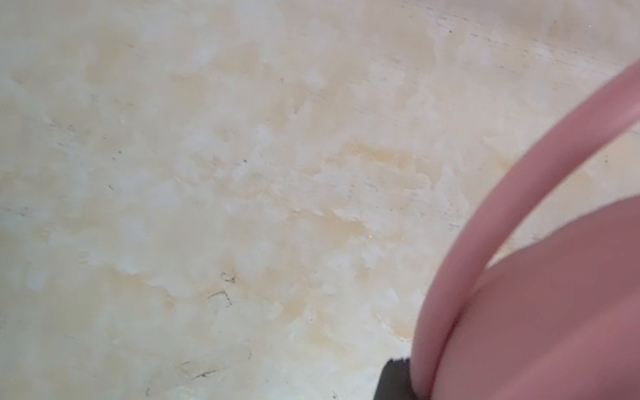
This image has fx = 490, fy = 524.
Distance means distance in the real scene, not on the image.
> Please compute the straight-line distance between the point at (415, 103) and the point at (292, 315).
About 0.163 metres.
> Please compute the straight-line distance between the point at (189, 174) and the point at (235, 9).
About 0.114 metres.
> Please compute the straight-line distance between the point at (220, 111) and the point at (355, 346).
About 0.180 metres.
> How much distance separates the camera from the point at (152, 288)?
Around 0.370 metres.
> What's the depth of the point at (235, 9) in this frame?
I'd say 0.357 metres.
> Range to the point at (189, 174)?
I'd say 0.365 metres.
